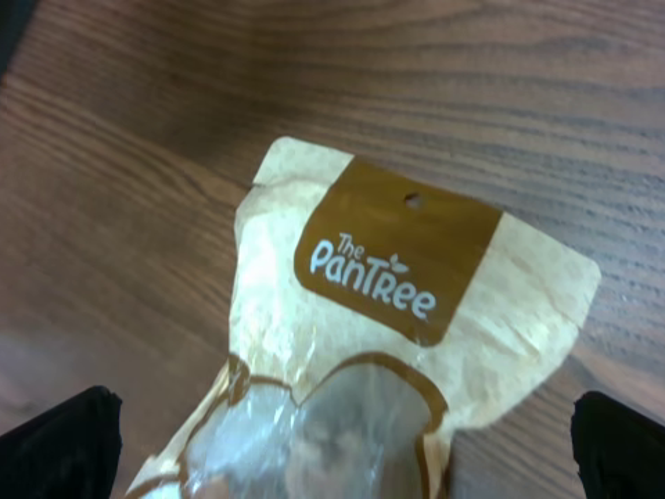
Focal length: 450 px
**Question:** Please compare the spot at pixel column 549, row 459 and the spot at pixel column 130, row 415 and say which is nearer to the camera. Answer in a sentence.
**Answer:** Between the spot at pixel column 130, row 415 and the spot at pixel column 549, row 459, the nearer to the camera turns out to be the spot at pixel column 549, row 459.

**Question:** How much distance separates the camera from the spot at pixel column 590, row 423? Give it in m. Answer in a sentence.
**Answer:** In this image, the depth of the spot at pixel column 590, row 423 is roughly 0.085 metres.

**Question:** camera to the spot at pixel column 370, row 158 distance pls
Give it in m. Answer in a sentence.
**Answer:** The spot at pixel column 370, row 158 appears at a camera distance of 0.209 metres.

